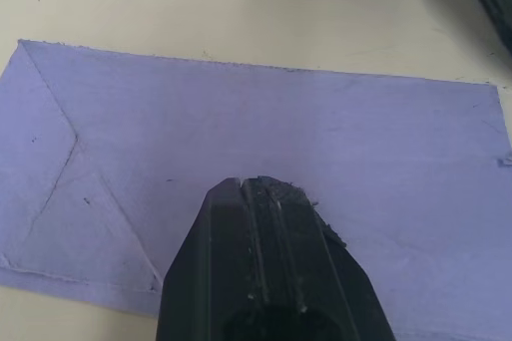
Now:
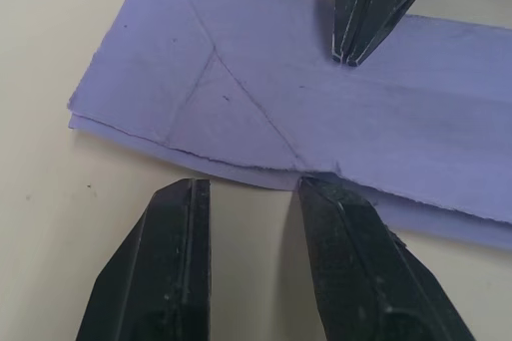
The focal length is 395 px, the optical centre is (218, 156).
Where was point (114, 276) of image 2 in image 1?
on the gripper
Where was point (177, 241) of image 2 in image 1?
on the gripper
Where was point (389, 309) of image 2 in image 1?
on the gripper
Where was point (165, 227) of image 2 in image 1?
on the gripper
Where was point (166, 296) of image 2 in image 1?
on the gripper
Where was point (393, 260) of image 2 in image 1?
on the gripper
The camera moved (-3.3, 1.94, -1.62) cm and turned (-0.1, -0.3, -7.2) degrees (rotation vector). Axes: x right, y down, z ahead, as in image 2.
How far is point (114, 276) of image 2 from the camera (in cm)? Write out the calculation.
Same point in image 1: it moves with the camera, so can't triangulate
Depth ~ 6.4 cm
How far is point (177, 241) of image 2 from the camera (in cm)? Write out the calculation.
Same point in image 1: it moves with the camera, so can't triangulate
Depth ~ 6.6 cm
